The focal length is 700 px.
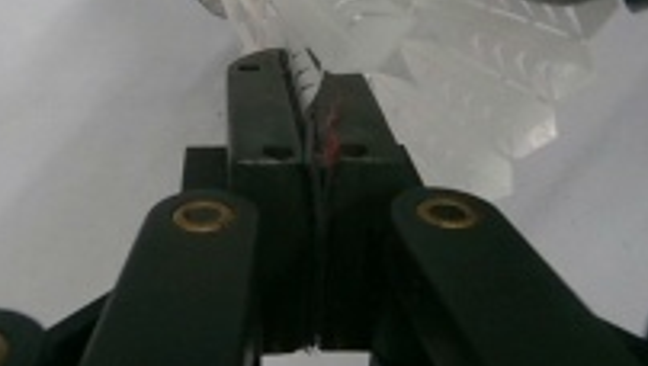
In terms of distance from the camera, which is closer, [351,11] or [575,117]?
[351,11]

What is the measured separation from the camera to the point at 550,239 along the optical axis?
0.187 m

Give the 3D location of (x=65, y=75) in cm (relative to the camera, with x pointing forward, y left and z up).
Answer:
(17.2, 6.6, 2.8)

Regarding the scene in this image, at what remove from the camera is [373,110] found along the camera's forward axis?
9.9 cm

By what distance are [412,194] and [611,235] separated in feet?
0.399

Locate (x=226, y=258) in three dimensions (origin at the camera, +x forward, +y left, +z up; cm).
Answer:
(7.2, 1.0, -0.8)

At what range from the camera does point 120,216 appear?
173 mm

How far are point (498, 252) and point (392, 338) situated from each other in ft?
0.059

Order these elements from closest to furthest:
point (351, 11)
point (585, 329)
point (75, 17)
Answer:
point (585, 329) < point (351, 11) < point (75, 17)

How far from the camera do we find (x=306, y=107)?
0.340ft

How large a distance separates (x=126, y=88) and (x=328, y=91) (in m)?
0.087

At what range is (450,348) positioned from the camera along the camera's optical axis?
67mm

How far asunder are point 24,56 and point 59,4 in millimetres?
16

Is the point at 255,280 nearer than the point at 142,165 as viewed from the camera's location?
Yes

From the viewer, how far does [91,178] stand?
0.565ft

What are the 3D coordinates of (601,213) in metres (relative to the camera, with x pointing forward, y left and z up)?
(0.189, -0.071, -0.008)

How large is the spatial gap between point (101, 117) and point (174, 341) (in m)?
0.124

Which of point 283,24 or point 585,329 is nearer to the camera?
point 585,329

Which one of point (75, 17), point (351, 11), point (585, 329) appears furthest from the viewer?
point (75, 17)

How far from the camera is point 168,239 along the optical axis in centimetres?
7.5

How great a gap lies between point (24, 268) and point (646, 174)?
6.38 inches

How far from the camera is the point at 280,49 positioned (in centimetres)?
11.9

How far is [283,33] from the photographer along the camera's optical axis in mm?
117
